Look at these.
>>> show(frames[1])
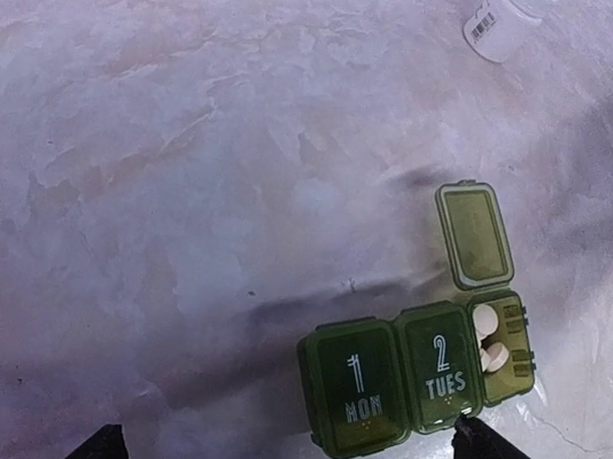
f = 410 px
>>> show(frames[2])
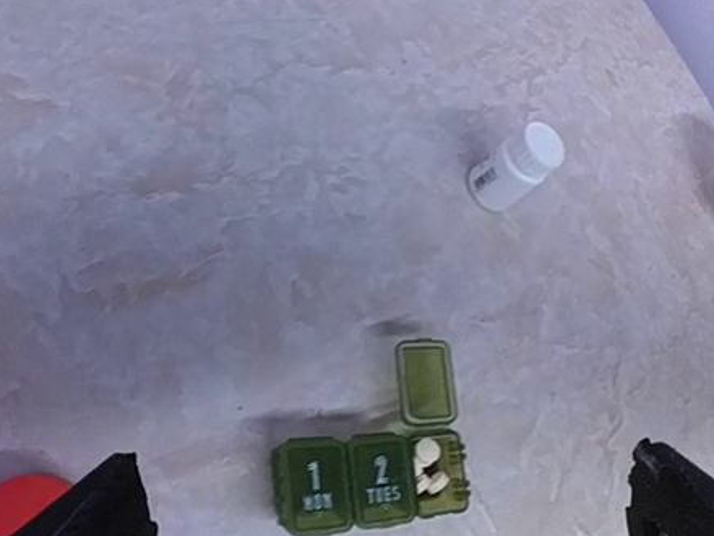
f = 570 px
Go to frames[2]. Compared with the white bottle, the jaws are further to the left in the image.
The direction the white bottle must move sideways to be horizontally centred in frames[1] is left.
